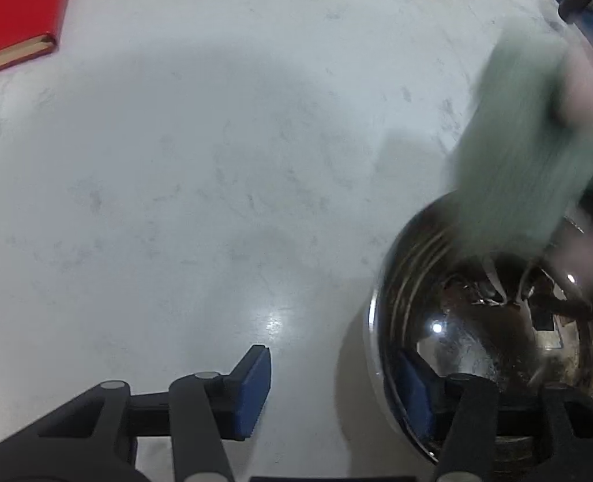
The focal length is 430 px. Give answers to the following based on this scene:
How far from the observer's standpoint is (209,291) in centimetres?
21.0

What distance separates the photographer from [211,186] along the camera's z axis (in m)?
0.234

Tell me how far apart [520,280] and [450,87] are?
0.180 m

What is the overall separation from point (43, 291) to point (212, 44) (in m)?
0.198

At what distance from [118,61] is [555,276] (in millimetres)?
298

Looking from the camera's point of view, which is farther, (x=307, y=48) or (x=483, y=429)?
(x=307, y=48)

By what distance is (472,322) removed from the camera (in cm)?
16.6

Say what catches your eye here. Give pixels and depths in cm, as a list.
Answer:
- shiny steel bowl (468,339): 16.6 cm
- white marble table (179,148): 24.3 cm

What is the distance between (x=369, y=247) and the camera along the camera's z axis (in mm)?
229

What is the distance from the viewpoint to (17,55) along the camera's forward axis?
25.6 centimetres

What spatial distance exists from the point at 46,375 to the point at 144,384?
0.180ft

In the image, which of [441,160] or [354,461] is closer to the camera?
[354,461]

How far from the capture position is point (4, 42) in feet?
0.812

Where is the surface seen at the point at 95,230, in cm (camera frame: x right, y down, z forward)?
(-11.0, -0.7, 21.7)

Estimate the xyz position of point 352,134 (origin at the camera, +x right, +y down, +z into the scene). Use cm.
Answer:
(3.4, -6.6, 25.8)

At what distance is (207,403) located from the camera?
0.090 metres

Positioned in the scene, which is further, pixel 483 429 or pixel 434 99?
pixel 434 99

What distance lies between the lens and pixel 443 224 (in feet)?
0.525
